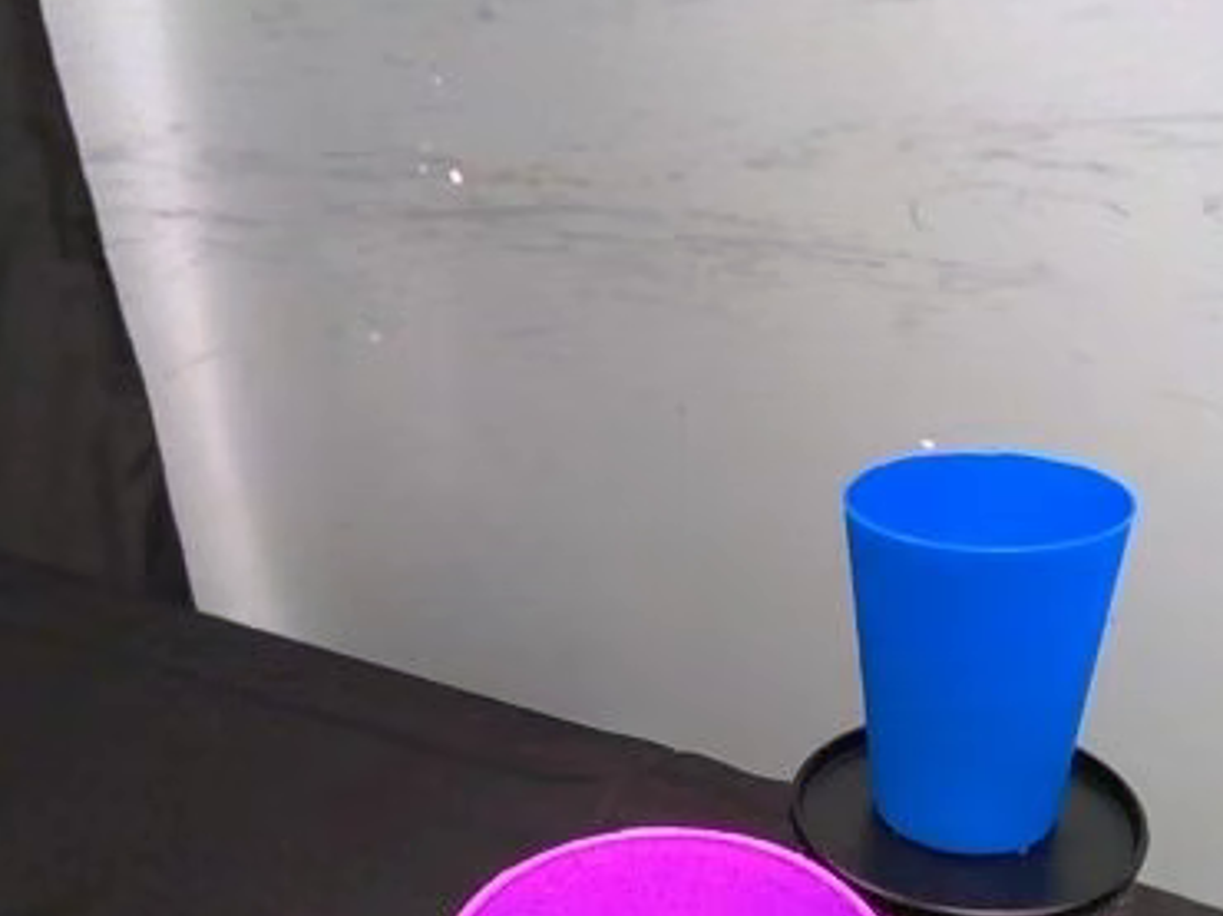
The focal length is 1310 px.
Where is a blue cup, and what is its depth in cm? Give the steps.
Pixel: (983, 557)
Edge pixels: (861, 653), (1095, 653)
Size in pixels = 1095 − 861 = 234 px
Real size ≈ 5.0 cm
Depth = focal length × real size / size in pixels = 1310 × 5.0 / 234 = 28.0 cm
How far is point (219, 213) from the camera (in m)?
0.956
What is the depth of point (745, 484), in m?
0.801
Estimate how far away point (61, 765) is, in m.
0.541
